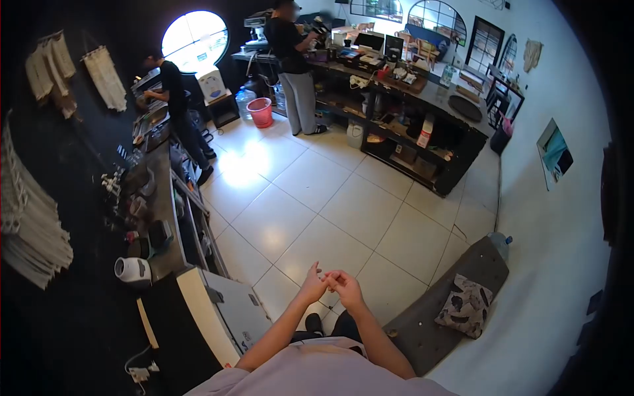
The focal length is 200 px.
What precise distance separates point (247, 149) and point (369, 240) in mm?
1648

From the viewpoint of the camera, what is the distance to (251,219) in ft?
5.726

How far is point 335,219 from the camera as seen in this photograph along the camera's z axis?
1.687 m

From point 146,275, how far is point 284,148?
5.915 ft

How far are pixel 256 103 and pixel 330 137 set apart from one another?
101.9 cm

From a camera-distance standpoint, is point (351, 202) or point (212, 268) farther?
point (351, 202)

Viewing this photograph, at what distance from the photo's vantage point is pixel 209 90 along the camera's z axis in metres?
2.033

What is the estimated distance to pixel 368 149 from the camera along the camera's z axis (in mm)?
1996

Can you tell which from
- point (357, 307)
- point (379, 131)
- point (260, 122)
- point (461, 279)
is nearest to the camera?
point (357, 307)

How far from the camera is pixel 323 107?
6.957 feet

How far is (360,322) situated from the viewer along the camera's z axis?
43.7 cm

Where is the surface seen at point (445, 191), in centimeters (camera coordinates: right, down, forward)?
(131.2, -2.9, 159.9)

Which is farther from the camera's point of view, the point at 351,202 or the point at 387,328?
the point at 351,202

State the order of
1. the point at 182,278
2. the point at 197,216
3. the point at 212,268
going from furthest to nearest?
1. the point at 197,216
2. the point at 212,268
3. the point at 182,278

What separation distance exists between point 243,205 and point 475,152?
6.830 feet

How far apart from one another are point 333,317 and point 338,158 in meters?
1.448

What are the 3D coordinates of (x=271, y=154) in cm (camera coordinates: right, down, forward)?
(-38.7, -43.3, 217.5)

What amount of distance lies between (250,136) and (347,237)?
1.673 m

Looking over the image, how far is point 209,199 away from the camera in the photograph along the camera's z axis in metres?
1.926

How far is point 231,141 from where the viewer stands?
2.356 meters

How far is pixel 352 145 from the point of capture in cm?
204.0

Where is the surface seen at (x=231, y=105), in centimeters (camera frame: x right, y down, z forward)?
(-106.2, -125.3, 251.9)

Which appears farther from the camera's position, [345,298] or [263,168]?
[263,168]
